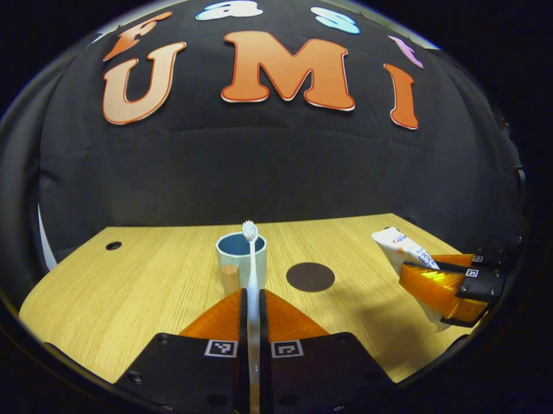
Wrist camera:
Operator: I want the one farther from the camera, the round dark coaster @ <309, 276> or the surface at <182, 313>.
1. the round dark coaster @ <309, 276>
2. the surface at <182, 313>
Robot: 1
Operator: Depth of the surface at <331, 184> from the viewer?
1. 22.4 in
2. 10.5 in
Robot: 1
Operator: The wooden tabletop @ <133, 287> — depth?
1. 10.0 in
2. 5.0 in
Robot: 1
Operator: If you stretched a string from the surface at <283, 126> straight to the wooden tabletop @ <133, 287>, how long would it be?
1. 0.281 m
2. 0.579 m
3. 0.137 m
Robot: 2
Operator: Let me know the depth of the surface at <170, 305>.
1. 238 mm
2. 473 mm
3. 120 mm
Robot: 1
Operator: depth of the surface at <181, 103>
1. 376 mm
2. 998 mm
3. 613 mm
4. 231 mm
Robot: 1
